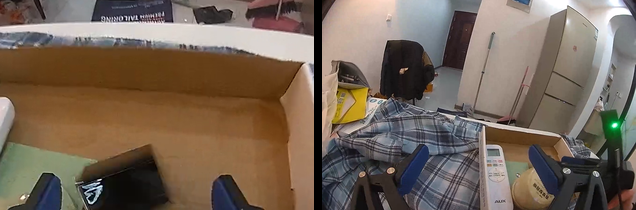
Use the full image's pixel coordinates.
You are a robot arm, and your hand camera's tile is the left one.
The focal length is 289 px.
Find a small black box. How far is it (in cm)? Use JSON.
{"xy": [124, 184], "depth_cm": 13.6}
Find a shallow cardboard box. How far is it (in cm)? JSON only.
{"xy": [304, 119], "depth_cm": 14.8}
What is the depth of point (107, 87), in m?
0.208
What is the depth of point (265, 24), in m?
1.288
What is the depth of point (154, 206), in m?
0.136
